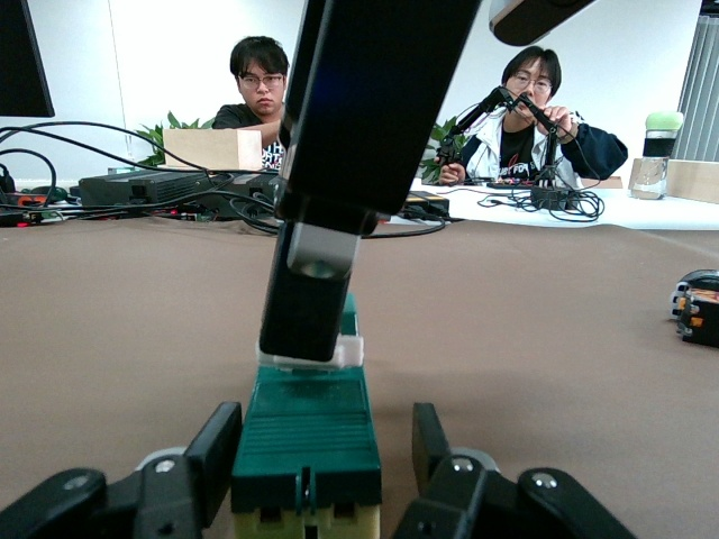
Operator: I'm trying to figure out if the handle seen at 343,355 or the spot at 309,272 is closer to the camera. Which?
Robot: The spot at 309,272
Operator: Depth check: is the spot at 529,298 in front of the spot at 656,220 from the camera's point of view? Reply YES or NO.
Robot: YES
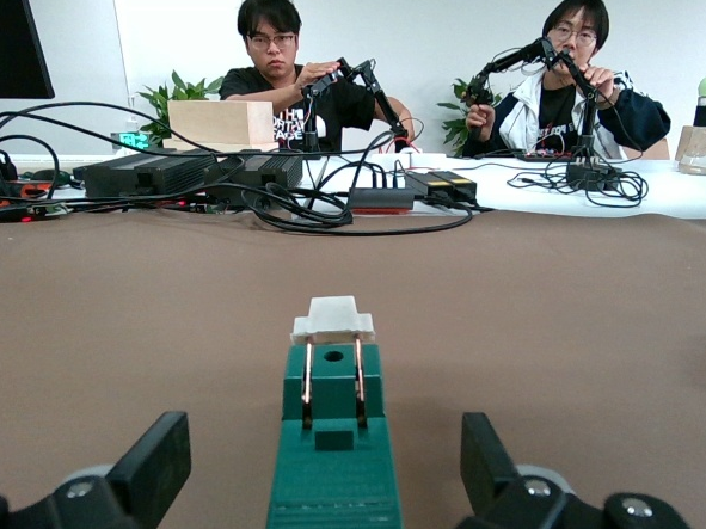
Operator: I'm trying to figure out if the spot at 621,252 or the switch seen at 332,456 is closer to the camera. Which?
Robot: The switch seen at 332,456
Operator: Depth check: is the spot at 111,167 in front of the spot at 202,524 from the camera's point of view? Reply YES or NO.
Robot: NO
